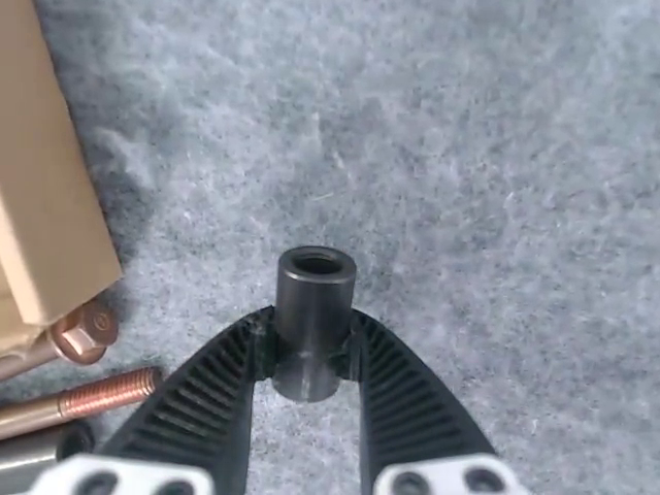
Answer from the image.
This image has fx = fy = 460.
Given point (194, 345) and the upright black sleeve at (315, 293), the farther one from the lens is point (194, 345).
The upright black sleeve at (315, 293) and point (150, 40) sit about 8.6 cm from each other.
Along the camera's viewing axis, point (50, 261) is 10.9 cm out.
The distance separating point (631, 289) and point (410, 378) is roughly 8.2 cm.
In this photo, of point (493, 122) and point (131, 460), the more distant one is point (493, 122).
